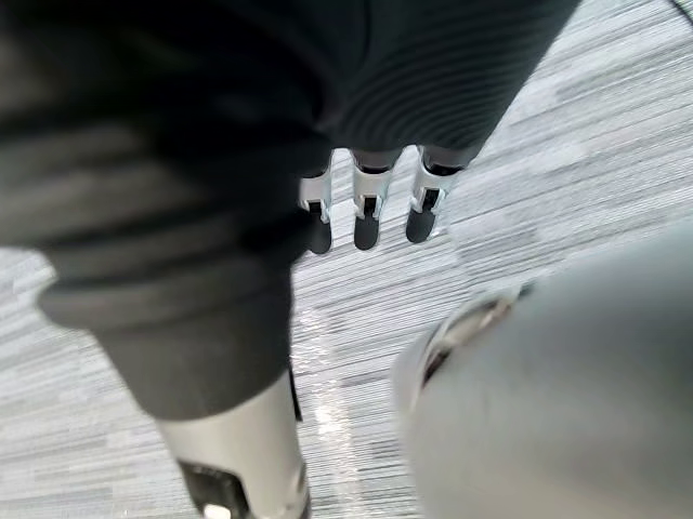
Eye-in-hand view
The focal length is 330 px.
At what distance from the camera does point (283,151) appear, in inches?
2.2 inches
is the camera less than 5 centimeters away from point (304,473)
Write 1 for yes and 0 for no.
0
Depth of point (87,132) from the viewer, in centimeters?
4.0 centimeters
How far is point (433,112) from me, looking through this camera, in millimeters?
85 millimeters
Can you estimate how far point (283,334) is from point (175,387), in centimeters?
2.2 centimeters
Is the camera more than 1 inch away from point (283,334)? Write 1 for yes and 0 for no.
1
